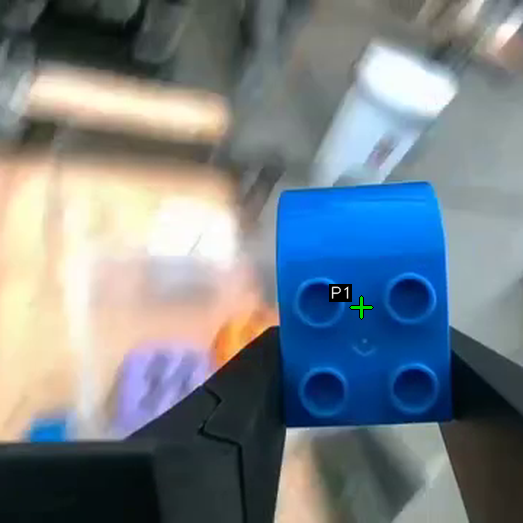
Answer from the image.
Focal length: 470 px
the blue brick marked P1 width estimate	0.031 meters.
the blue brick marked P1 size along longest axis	0.045 meters.
